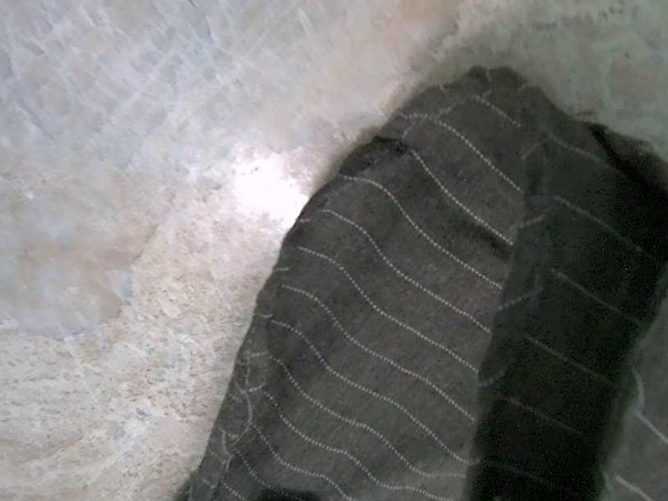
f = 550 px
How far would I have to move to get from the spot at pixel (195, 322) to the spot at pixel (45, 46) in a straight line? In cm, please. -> 7.3
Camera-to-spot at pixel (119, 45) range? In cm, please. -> 13.8
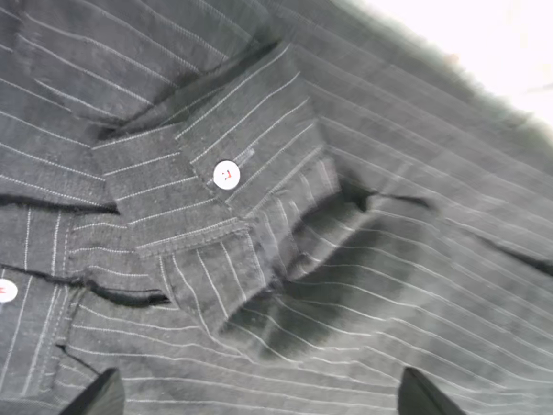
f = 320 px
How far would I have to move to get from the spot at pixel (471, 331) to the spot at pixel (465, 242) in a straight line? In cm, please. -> 7.6
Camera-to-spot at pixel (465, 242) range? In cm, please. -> 24.2
